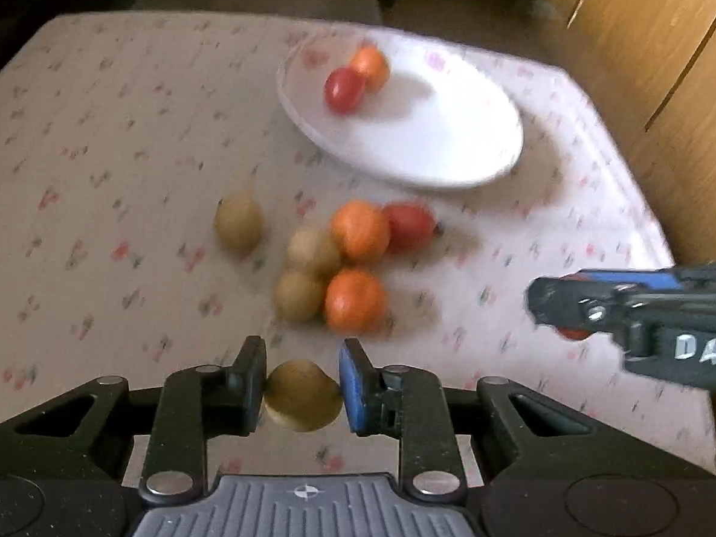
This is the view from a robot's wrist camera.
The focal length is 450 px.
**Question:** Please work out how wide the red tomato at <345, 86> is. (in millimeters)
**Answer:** Roughly 29 millimeters

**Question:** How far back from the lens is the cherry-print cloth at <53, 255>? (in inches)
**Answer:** Roughly 9.1 inches

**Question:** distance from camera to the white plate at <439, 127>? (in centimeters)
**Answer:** Roughly 33.9 centimeters

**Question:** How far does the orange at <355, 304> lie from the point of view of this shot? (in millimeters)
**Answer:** Roughly 221 millimeters

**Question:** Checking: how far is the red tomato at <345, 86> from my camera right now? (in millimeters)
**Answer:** Roughly 312 millimeters

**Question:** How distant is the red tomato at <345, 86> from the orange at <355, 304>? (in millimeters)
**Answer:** Roughly 170 millimeters

